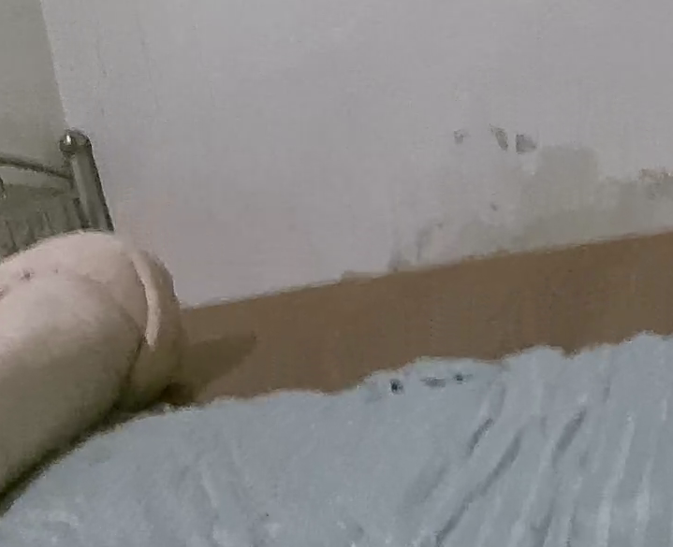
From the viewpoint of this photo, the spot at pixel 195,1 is 5.2 feet away.
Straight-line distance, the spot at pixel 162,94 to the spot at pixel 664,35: 3.9 feet.
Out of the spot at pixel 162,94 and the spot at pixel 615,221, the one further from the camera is the spot at pixel 162,94.
